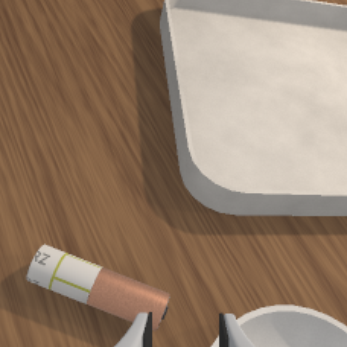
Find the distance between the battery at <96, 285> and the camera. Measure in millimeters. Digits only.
217
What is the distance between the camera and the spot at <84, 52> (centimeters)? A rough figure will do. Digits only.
34
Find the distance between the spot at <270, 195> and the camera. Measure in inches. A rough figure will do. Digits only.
10
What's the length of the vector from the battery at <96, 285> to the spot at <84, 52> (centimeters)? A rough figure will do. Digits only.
18
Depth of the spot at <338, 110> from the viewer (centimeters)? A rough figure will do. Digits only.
35
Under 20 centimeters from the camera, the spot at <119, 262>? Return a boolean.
False
